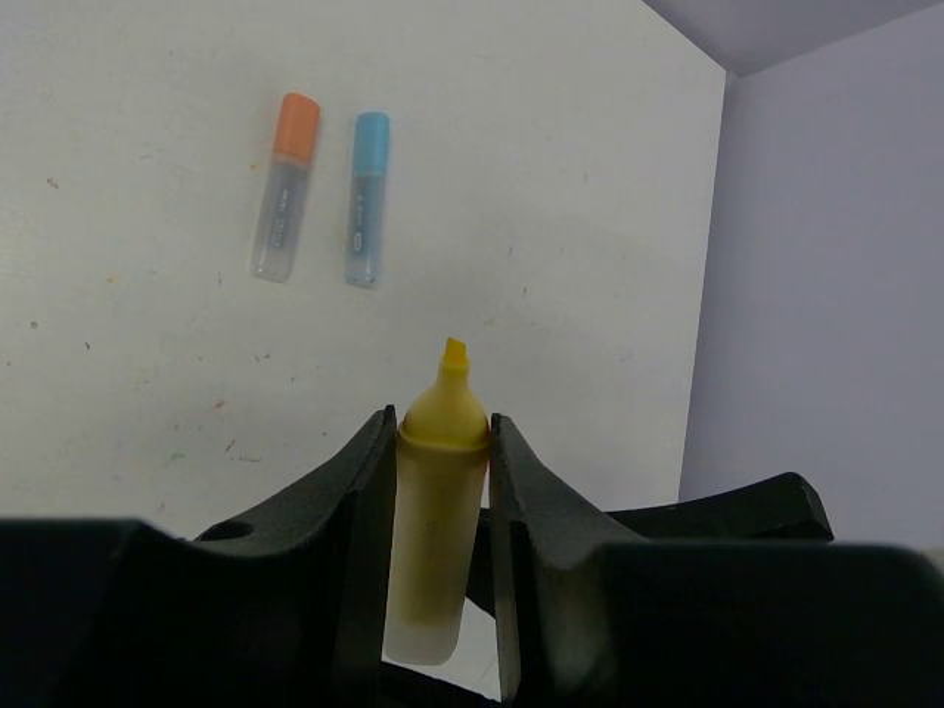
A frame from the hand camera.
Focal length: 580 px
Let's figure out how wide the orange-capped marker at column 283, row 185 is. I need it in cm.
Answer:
2.4 cm.
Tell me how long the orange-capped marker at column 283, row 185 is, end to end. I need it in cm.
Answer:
11.9 cm.
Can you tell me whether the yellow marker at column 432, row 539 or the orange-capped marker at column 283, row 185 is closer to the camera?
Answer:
The yellow marker.
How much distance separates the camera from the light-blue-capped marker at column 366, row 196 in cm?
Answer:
39.4 cm.
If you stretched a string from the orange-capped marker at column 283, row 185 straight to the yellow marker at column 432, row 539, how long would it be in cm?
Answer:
28.3 cm.
